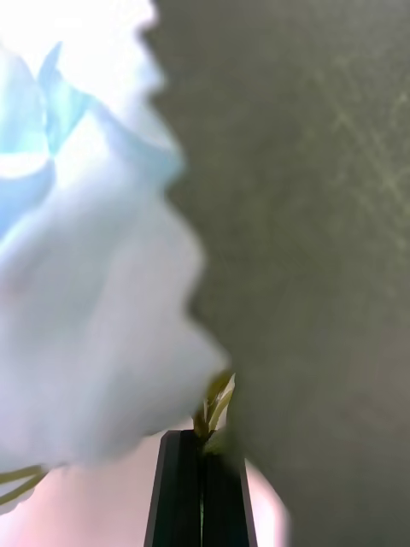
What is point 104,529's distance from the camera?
0.144 meters
